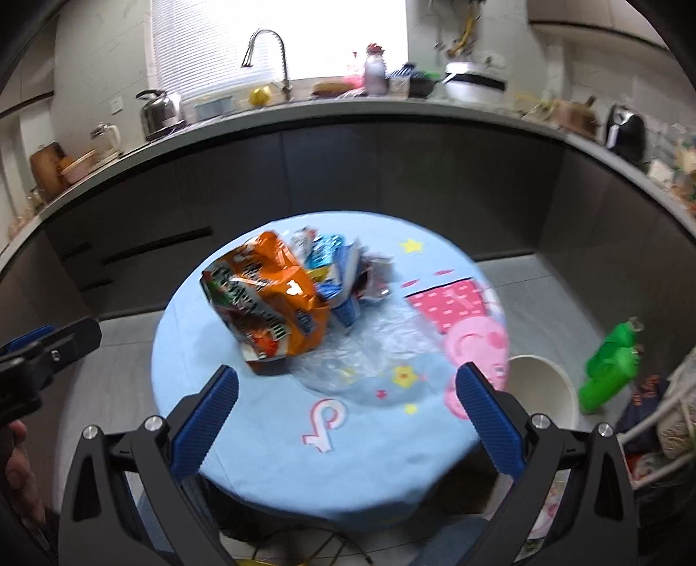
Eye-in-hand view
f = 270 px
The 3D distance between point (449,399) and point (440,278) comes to 21.0 centimetres.
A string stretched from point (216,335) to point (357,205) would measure 79.0 centimetres.
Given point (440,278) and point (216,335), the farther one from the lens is point (440,278).
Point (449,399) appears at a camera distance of 27.5 centimetres.
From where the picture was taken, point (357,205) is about 100.2 centimetres away.
